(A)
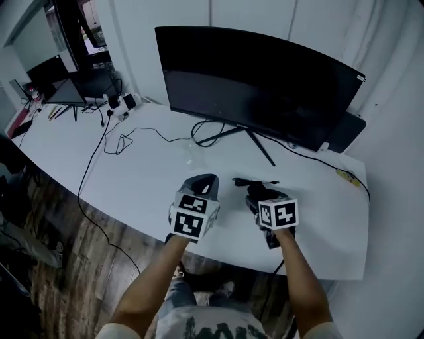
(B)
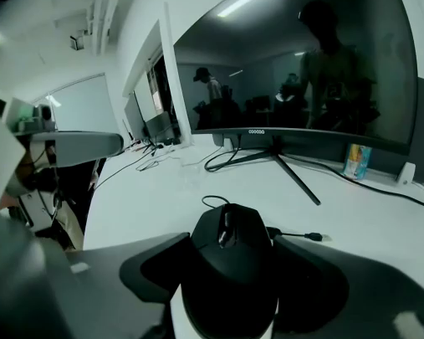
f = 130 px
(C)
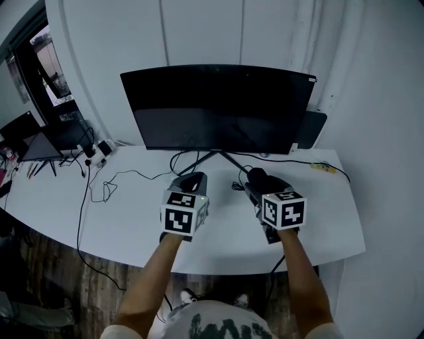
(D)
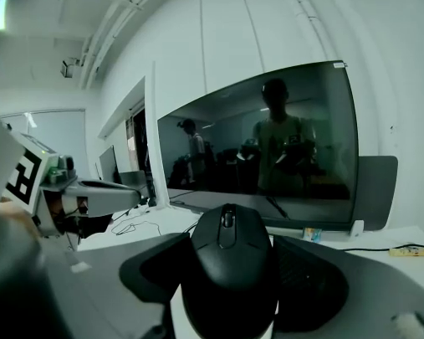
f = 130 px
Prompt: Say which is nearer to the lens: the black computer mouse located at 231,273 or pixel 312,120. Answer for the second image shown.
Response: the black computer mouse located at 231,273

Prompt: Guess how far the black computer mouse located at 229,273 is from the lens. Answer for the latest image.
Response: ~70 millimeters

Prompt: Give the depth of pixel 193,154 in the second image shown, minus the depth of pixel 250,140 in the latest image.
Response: 325 millimeters

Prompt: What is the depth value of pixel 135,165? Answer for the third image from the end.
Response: ~725 millimeters

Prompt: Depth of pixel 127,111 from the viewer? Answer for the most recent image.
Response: ~1418 millimeters

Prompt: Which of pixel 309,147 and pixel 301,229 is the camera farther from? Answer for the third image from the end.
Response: pixel 309,147

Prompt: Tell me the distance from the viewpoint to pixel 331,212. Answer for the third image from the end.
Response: ~147 millimeters

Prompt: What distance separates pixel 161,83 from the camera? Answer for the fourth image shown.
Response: ~778 millimeters

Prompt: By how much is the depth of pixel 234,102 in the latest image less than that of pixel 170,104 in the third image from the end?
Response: 1256 millimeters

